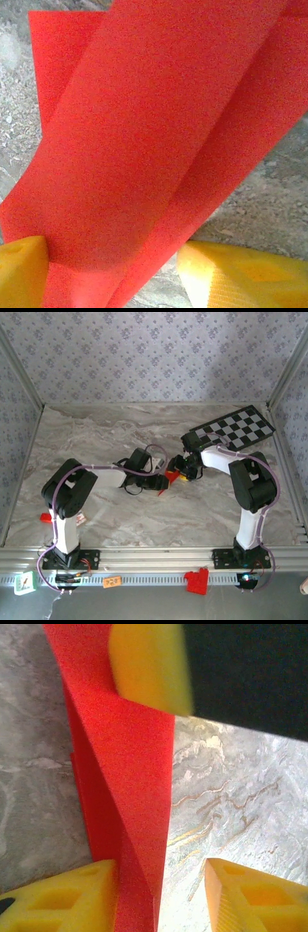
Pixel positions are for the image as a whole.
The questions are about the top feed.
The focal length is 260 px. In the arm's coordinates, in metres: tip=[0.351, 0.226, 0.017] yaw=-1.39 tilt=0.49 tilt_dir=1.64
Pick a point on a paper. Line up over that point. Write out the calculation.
Paper: pixel (157, 122)
Going straight down, the gripper lands at: (120, 247)
Offset right in the picture ≈ 0.013 m
Offset up in the picture ≈ 0.049 m
Picture right, in the arm's axes = (cos(yaw), sin(yaw)) = (cos(-1.39), sin(-1.39)) = (0.180, -0.984)
Picture up, in the arm's axes = (-sin(yaw), cos(yaw)) = (0.984, 0.180)
Move = offset right × picture right + offset up × picture up = 0.013 × (0.180, -0.984) + 0.049 × (0.984, 0.180) = (0.051, -0.004) m
Goal = tip + move = (0.351, 0.226) + (0.051, -0.004) = (0.402, 0.222) m
Length of the move = √(0.051² + (-0.004)²) = 0.051 m
Lined up to begin with (within 0.02 m)? 0.051 ≥ 0.02, so no
